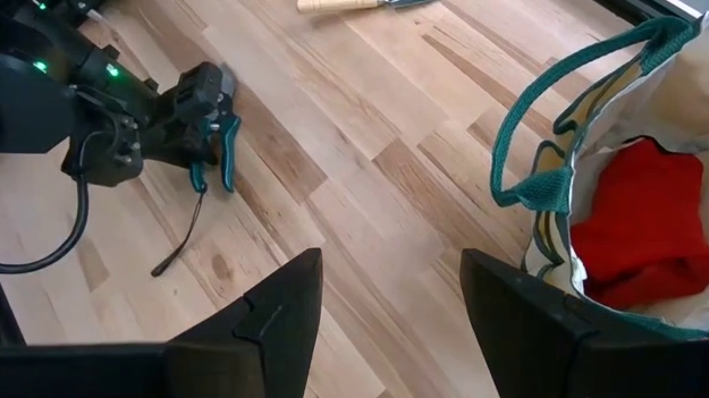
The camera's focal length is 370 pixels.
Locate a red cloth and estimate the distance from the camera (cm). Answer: <640, 233>, 25.8 cm
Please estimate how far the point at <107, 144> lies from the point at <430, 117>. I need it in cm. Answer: 29.4 cm
